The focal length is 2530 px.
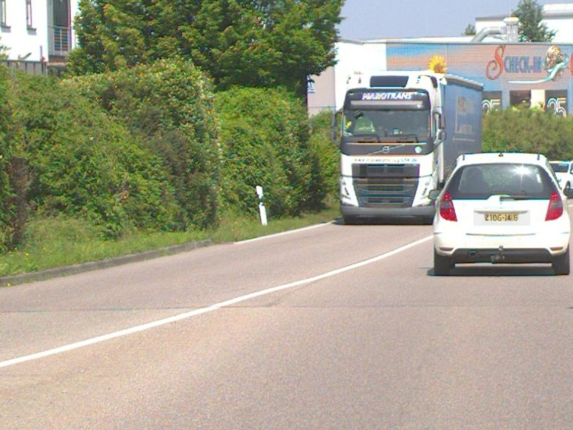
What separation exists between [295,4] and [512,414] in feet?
177

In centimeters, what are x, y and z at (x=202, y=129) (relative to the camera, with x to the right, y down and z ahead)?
(-166, -168, 4985)

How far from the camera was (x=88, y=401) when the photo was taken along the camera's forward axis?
1552 centimetres

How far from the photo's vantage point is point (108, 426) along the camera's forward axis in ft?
45.2

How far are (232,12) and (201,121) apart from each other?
16.7 metres

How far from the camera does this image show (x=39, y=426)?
45.7ft

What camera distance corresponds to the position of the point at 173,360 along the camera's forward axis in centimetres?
1875

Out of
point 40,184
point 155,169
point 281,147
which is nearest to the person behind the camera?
point 40,184

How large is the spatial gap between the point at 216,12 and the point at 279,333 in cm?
4618

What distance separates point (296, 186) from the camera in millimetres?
63146

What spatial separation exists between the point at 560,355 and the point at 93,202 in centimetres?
2487

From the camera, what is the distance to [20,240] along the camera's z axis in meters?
36.1

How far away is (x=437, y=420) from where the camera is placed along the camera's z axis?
14.1 m

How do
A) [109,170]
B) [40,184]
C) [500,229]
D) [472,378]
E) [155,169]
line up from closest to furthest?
[472,378] → [500,229] → [40,184] → [109,170] → [155,169]

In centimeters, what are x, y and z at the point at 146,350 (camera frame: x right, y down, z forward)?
(-108, 105, 1968)

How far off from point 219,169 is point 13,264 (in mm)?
17973

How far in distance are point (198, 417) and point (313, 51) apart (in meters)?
53.2

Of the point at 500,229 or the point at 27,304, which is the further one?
the point at 500,229

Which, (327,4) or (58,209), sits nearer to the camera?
(58,209)

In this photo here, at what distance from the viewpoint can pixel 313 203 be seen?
66.5 m

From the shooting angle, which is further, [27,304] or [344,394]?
[27,304]

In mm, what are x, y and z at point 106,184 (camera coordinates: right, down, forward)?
(-3059, -519, 43074)

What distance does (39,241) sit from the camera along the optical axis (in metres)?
38.1
